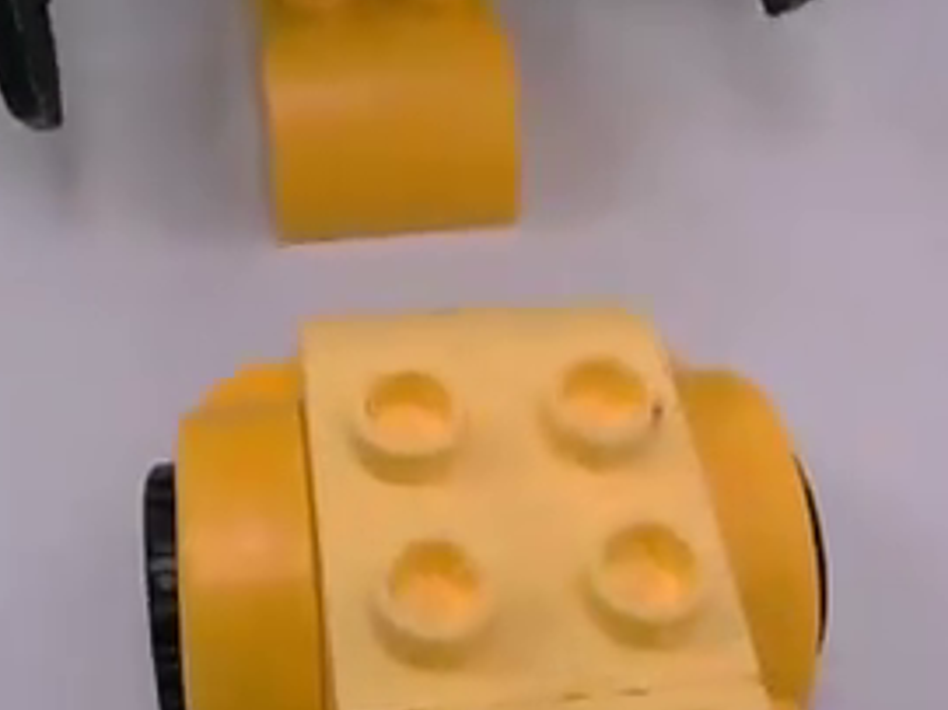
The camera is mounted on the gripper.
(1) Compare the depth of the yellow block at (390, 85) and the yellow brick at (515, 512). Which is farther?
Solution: yellow block
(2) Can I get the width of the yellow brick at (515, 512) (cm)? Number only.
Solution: 3.2
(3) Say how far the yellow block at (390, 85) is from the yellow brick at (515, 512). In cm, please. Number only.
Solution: 7.9
